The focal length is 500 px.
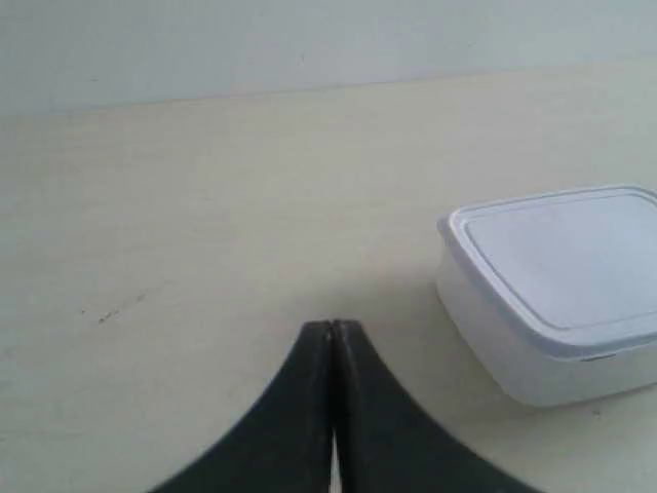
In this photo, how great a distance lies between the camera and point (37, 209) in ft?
1.443

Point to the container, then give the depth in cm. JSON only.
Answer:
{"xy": [558, 287], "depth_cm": 29.8}

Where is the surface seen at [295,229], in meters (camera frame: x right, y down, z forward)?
(-0.027, 0.005, 0.432)

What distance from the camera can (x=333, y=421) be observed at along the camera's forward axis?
0.100 m

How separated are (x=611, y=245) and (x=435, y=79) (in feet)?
1.502

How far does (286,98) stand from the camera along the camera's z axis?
654 millimetres

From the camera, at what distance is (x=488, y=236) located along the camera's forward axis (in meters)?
0.332

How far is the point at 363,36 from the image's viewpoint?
0.658 m

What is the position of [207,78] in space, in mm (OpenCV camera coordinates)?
(-147, -180, 629)

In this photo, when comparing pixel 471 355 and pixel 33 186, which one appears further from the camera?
pixel 33 186

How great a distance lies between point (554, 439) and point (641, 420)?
0.057 m

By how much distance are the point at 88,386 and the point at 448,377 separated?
216mm

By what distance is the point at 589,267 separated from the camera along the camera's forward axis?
31.2 cm

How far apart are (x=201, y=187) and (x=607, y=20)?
66.0 cm

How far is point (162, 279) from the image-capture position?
1.233 feet

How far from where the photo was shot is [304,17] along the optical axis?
620 millimetres

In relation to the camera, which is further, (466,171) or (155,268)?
(466,171)

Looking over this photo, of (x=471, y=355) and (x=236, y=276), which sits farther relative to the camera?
(x=236, y=276)
